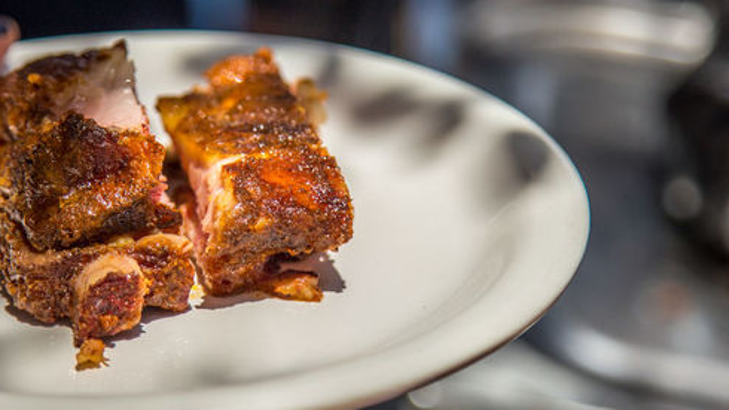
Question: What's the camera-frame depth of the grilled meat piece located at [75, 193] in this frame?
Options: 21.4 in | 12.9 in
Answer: 12.9 in

